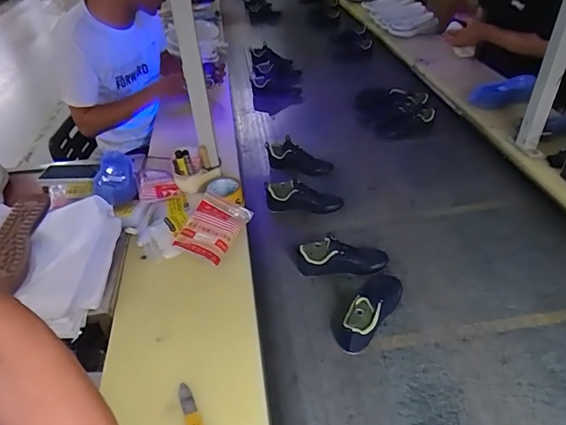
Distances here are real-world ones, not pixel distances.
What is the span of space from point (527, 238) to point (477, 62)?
1.18m

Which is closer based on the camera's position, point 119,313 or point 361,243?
point 119,313

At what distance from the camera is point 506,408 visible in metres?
0.70

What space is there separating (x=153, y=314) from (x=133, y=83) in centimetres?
97.4

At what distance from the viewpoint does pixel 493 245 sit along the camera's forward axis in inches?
38.45

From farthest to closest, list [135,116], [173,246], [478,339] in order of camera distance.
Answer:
1. [135,116]
2. [173,246]
3. [478,339]

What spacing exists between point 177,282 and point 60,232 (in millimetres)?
304

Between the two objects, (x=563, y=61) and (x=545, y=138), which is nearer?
(x=563, y=61)

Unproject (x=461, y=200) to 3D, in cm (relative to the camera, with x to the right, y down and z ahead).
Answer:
(45.5, -3.1, 109.2)

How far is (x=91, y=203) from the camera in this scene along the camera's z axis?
0.95 m

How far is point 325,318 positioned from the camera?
82.6 cm

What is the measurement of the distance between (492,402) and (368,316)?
239 millimetres

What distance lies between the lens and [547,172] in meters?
1.15

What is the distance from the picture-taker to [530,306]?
85.3 cm

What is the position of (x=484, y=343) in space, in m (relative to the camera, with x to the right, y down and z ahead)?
(0.374, 0.242, 0.792)

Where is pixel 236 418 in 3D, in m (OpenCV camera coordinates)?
(-0.071, 0.313, 0.652)

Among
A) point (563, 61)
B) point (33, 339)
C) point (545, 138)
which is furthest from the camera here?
point (545, 138)

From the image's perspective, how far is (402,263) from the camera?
36.63 inches

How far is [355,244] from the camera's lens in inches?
38.90

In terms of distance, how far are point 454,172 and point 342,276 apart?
502mm

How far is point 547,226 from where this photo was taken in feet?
3.35

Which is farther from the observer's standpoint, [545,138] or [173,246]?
[545,138]

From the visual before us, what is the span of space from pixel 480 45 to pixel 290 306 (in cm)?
152.9
